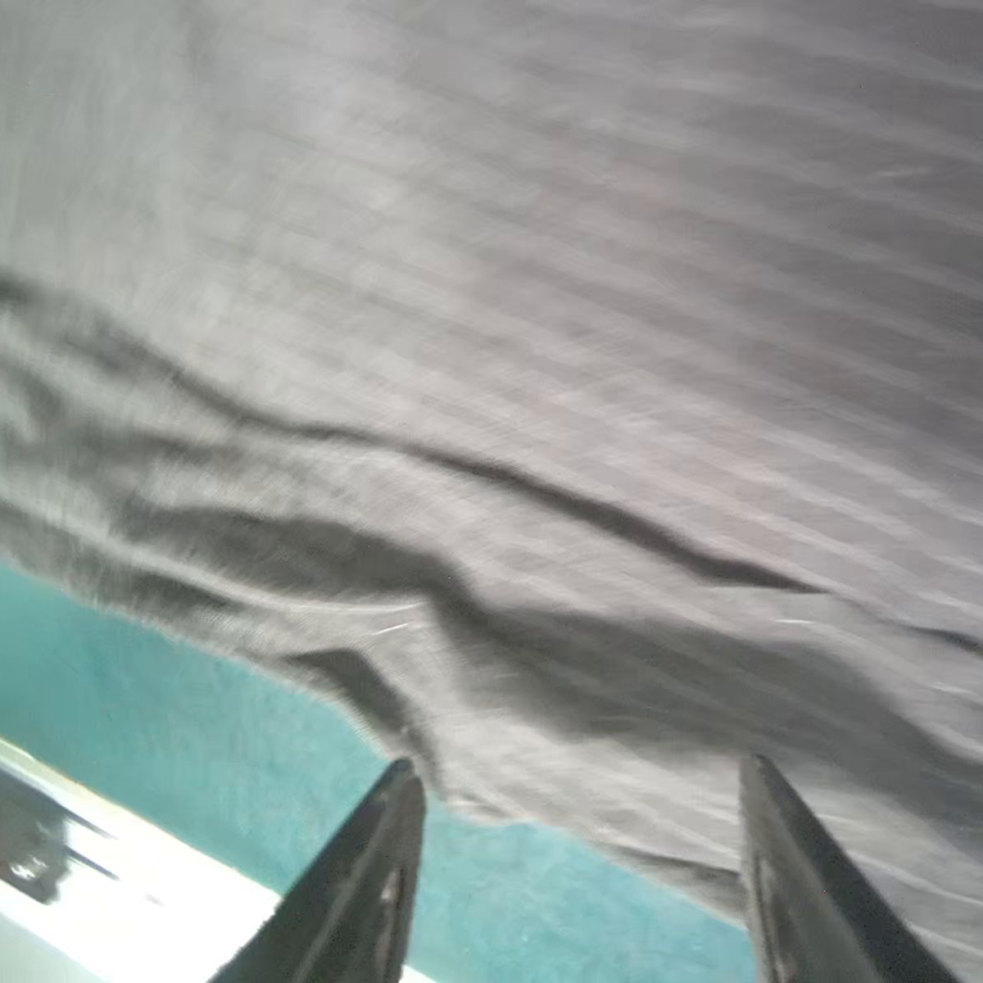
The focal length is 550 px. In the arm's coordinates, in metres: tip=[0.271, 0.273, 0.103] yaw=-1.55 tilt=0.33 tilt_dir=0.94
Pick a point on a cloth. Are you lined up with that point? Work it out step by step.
Cloth: pixel (669, 387)
Where the gripper would land: (635, 566)
Offset right in the image ≈ 0.008 m
Offset up in the image ≈ 0.055 m
Image right, in the arm's axes = (cos(yaw), sin(yaw)) = (cos(-1.55), sin(-1.55)) = (0.021, -1.000)
Image up, in the arm's axes = (-sin(yaw), cos(yaw)) = (1.000, 0.021)
Move = offset right × image right + offset up × image up = 0.008 × (0.021, -1.000) + 0.055 × (1.000, 0.021) = (0.055, -0.007) m
Target = tip + move = (0.271, 0.273) + (0.055, -0.007) = (0.326, 0.266) m
Length of the move = √(0.055² + (-0.007)²) = 0.055 m
Lined up (within 0.02 m)? 0.055 ≥ 0.02, so no
